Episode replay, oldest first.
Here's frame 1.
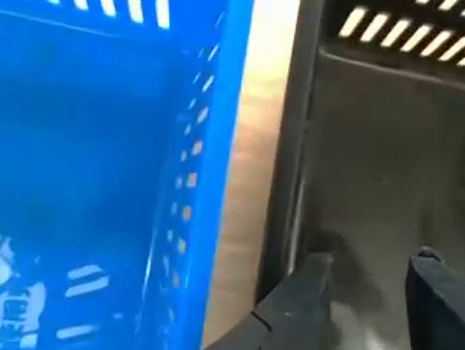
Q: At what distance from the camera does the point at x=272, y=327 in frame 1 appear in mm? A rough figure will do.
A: about 68 mm
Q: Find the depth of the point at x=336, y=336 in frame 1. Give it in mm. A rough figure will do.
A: about 205 mm
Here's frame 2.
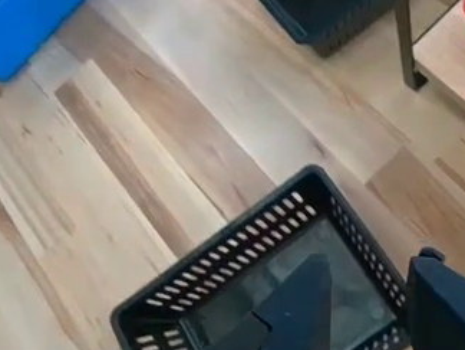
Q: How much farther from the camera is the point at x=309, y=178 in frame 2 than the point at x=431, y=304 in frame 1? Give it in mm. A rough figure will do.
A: 191 mm
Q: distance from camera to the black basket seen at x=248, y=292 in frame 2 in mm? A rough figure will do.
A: about 316 mm
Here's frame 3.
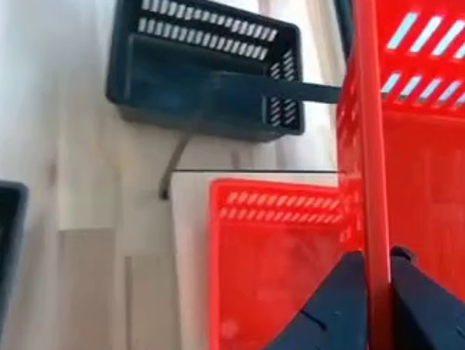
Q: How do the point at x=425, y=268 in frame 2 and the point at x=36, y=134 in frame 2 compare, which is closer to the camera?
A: the point at x=425, y=268 in frame 2
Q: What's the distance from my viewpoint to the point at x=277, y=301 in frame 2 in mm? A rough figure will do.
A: about 77 mm
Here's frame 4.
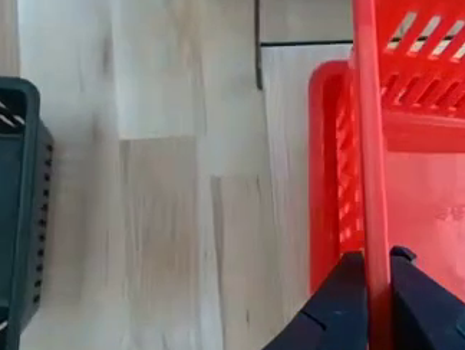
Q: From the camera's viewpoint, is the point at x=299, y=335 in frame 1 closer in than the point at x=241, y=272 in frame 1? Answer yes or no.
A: yes
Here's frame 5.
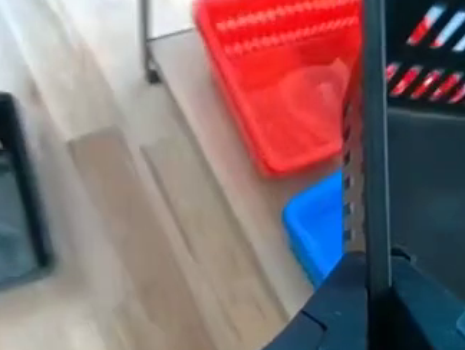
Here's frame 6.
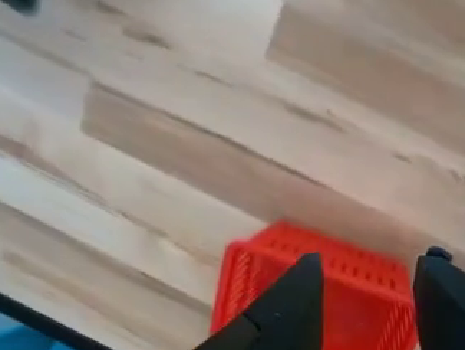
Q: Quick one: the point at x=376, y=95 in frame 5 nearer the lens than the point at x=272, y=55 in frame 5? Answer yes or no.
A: yes
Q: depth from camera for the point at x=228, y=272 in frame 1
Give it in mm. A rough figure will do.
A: about 195 mm
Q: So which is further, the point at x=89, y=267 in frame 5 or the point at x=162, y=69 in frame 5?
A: the point at x=162, y=69 in frame 5
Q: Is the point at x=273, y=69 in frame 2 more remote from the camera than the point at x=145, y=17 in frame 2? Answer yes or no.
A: no
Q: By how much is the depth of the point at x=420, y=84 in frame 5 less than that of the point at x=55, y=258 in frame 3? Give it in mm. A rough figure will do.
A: 200 mm
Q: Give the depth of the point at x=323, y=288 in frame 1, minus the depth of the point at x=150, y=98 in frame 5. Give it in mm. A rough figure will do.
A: -292 mm
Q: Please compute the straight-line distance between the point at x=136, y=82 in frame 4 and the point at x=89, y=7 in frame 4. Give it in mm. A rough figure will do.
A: about 44 mm
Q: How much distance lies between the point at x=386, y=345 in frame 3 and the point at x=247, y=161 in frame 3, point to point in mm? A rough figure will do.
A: about 346 mm
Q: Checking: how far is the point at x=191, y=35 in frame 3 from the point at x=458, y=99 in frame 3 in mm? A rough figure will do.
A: about 312 mm
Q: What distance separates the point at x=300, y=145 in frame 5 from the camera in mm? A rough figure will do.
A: about 365 mm
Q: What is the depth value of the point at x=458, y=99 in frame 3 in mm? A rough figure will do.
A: about 167 mm
